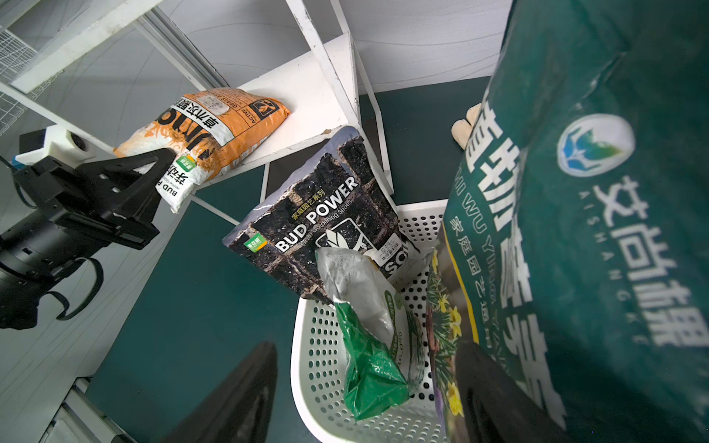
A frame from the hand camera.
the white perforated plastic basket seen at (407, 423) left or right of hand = right
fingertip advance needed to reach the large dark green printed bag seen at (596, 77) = 1.7 centimeters
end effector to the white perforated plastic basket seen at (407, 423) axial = 8.8 centimeters
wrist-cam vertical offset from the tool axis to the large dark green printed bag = up 8.9 centimeters
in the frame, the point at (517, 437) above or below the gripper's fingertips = below
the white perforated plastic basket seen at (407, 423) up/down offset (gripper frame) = down 22.5 centimeters
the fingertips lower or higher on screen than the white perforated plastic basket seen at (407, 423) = higher
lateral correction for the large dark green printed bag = right
